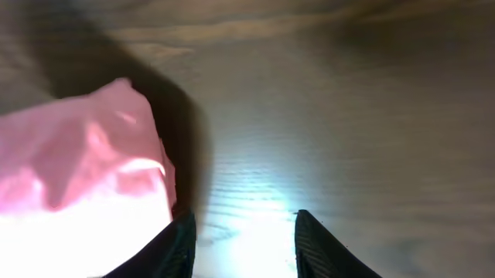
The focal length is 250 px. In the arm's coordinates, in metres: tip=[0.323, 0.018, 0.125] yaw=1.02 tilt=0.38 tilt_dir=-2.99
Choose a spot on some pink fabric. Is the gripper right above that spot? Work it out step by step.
Pink fabric: at (88, 186)
Spot straight below the gripper: (283, 156)
Gap right in the picture ≈ -0.133 m
Gap up in the picture ≈ -0.015 m
Picture right, in the arm's axes = (cos(yaw), sin(yaw)) = (cos(1.02), sin(1.02)) = (0.523, 0.852)
Picture up, in the arm's axes = (-sin(yaw), cos(yaw)) = (-0.852, 0.523)
Move = gap right × picture right + gap up × picture up = -0.133 × (0.523, 0.852) + (-0.015) × (-0.852, 0.523) = (-0.057, -0.121) m
New position = tip + move = (0.323, 0.018) + (-0.057, -0.121) = (0.266, -0.103) m
Distance to move = √((-0.057)² + (-0.121)²) = 0.134 m
Lined up (within 0.02 m)? 0.134 ≥ 0.02, so no
